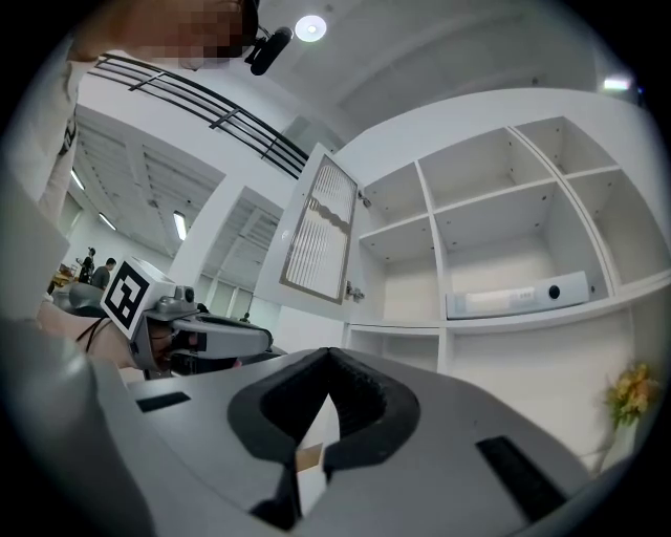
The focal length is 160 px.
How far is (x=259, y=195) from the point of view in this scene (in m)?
1.462

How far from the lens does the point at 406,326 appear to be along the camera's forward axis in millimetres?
352

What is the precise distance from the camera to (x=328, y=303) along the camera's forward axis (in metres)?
0.440

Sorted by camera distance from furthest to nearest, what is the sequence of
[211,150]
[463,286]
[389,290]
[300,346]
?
1. [211,150]
2. [300,346]
3. [389,290]
4. [463,286]

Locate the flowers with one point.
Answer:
(630, 394)

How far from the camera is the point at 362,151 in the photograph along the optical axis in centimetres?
153.3

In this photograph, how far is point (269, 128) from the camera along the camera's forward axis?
1.779 meters

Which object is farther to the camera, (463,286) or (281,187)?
(281,187)

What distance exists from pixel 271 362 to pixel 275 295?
27.8 centimetres

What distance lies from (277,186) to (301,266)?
1.617 m

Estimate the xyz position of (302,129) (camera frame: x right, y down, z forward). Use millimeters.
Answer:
(-649, -2939, 2668)

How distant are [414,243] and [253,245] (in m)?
2.988

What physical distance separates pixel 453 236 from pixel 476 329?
0.322 metres

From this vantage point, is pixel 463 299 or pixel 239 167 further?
pixel 239 167

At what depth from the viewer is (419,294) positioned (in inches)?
22.76

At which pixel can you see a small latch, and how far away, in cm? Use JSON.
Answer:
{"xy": [353, 295], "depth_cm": 51.5}

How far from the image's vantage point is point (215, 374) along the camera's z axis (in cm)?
5.6

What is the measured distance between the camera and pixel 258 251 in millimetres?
3052

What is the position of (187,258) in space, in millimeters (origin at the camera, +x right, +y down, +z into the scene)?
(-1101, -78, 941)
